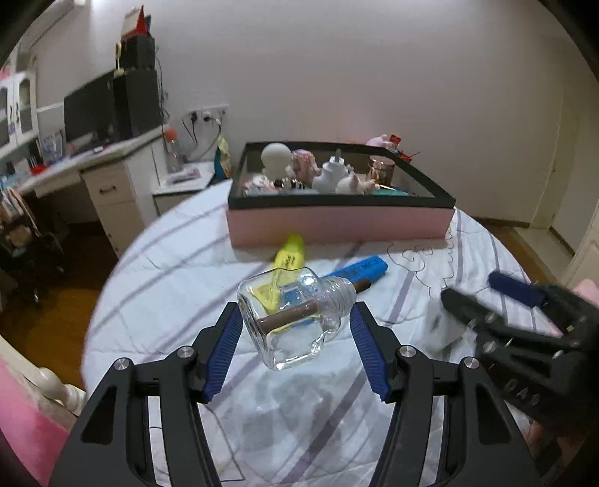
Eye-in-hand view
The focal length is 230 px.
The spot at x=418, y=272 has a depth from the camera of 0.217 meters.
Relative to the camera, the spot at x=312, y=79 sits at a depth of 1.033 meters.
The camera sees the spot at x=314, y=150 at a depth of 0.405 meters.
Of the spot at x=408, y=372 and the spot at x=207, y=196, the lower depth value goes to the spot at x=408, y=372.
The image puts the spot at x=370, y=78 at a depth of 1.028 meters.
